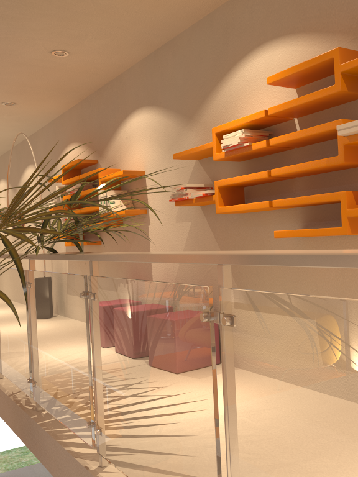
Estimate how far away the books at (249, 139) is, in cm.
350.6
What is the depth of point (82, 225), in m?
6.07
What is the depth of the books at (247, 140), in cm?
350.8
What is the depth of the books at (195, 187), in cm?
409.3
